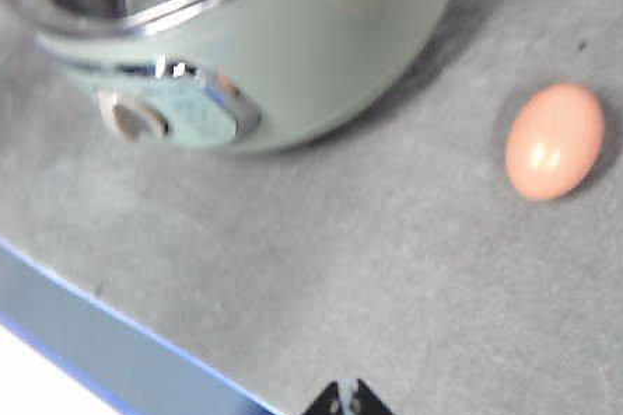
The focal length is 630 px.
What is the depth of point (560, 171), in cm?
30.1
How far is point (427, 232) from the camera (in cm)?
34.9
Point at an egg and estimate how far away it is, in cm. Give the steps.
Location: (556, 142)
Edge pixels: (526, 198), (582, 86)
Span in pixels = √((582 − 526)² + (198 − 86)²) = 125 px
Physical span ≈ 6.0 cm
Depth = focal length × physical span / span in pixels = 630 × 6.0 / 125 = 30.2 cm
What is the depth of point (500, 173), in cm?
34.4
